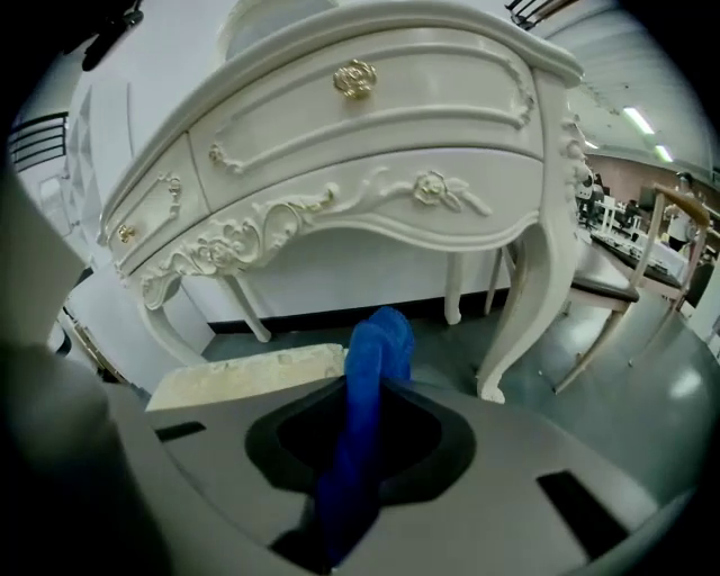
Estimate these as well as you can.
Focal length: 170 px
Question: how far apart the blue fabric seen at (366, 393) and pixel (249, 246)
(Unit: mm) Just the number.
Answer: 196

Question: Determine the additional camera distance of pixel (369, 242) over pixel (249, 246). (Unit: mm) Just the number.
Answer: 432

Question: What is the Euclidean distance between pixel (233, 311) and pixel (302, 380), in mm? Just the number.
Answer: 971

Question: Work out how far pixel (293, 144) is from pixel (451, 402). (Unit: mm) Just the number.
Answer: 216

Question: From the camera, how far is the blue fabric seen at (366, 393), in mm? Just the number.
Answer: 90

